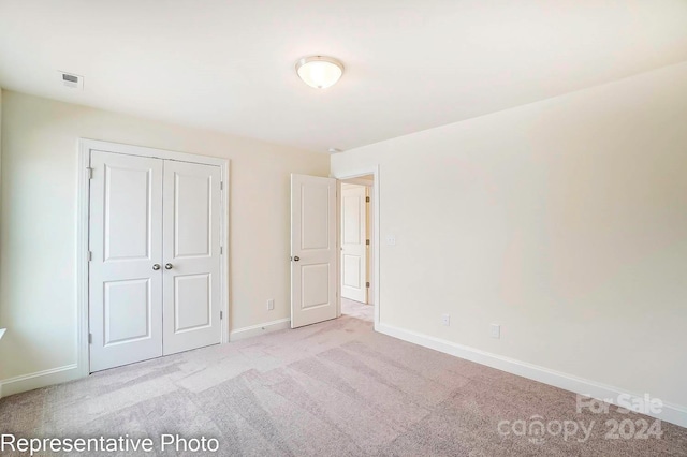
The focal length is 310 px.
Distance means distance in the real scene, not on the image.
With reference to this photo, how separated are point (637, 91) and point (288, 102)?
8.78 feet

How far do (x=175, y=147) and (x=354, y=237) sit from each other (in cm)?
329

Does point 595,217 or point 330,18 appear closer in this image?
point 330,18

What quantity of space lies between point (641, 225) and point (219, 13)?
3072 mm

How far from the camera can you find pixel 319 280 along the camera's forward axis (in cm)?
436

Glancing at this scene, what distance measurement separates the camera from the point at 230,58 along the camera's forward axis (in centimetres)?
201

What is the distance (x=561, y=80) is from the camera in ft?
7.57

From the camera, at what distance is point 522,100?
2654 mm

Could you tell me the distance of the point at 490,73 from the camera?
2.21 metres

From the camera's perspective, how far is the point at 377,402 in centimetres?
232

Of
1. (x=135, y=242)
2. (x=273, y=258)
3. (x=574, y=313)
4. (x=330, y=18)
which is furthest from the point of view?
(x=273, y=258)

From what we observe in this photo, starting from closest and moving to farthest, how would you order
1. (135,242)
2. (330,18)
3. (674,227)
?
(330,18) < (674,227) < (135,242)

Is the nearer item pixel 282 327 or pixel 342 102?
pixel 342 102

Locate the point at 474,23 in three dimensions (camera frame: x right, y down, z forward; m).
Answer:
(0.72, -1.13, 1.68)

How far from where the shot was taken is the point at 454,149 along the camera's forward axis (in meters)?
3.24

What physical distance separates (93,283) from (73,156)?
1.16 metres

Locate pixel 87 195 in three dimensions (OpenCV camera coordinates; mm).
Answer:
(-2311, -295, 2754)

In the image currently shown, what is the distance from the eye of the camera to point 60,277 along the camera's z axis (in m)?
2.65

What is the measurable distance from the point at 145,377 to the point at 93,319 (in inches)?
28.5

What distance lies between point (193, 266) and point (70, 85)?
189cm

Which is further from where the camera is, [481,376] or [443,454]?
[481,376]

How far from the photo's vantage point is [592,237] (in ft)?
7.90

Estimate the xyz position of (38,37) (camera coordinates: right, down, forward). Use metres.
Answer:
(-1.79, -1.12, 1.79)
